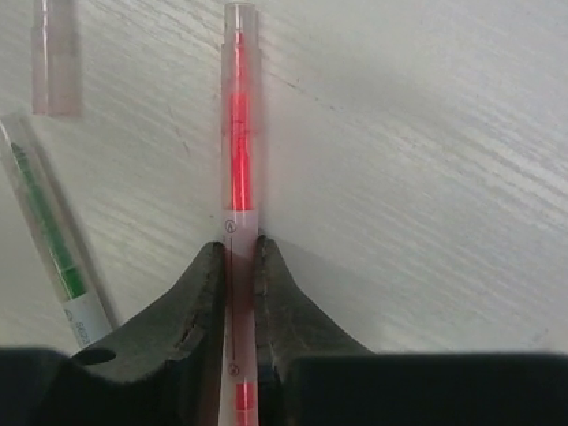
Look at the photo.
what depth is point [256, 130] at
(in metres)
Point [256, 130] sits about 0.14 m away.
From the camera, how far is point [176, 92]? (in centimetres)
Maybe 14 cm.
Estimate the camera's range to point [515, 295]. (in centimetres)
That's 15 cm.
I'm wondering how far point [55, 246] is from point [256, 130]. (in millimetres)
64 mm or so.
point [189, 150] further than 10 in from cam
no
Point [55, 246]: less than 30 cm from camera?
yes
